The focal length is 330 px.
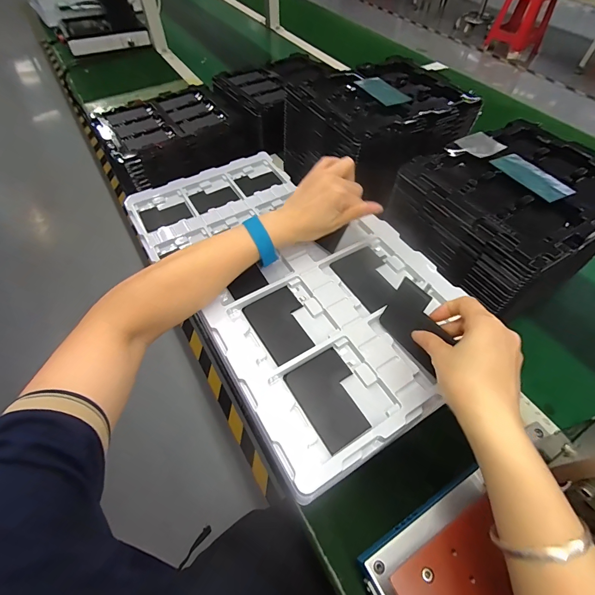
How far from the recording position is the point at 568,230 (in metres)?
0.37

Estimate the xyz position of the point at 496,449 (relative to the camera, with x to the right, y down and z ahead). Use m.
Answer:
(0.132, 0.101, 0.218)

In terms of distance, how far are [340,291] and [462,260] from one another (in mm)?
165

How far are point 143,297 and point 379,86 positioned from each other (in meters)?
0.52

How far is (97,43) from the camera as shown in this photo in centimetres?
103.5

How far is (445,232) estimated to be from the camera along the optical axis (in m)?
0.42

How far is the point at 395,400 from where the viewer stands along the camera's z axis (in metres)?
0.33

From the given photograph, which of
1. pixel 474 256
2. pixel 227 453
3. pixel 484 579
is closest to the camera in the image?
pixel 484 579

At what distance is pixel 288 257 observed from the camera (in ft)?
1.41

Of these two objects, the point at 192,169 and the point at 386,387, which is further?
the point at 192,169

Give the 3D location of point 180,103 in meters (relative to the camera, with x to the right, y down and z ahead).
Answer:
(-0.269, -0.445, 0.754)

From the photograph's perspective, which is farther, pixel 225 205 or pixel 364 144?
pixel 225 205

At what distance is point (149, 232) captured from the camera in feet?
1.99

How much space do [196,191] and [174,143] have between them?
0.11m

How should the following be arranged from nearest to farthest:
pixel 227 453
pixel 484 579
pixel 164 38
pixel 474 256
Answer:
1. pixel 484 579
2. pixel 474 256
3. pixel 227 453
4. pixel 164 38

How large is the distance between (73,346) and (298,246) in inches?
10.67

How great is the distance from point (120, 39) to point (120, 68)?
0.08m

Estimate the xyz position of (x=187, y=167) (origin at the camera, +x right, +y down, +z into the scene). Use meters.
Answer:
(-0.230, -0.270, 0.685)

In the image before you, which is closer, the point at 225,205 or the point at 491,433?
the point at 491,433

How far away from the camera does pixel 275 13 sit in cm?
121.0

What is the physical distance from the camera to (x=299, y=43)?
1290 millimetres

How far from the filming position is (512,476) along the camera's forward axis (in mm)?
208

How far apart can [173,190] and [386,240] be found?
1.509ft
